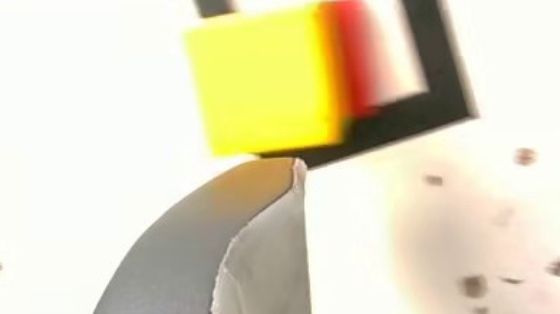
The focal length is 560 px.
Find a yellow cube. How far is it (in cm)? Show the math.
Position in the image: (267, 69)
Endpoints: (258, 15), (277, 149)
Span in pixels = √((277 − 258)² + (149 − 15)²) = 135 px
Actual span ≈ 3.9 cm
Depth = focal length × actual span / span in pixels = 560 × 3.9 / 135 = 16.2 cm
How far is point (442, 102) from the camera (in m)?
0.234
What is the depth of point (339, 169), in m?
0.253
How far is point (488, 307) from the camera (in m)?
0.267
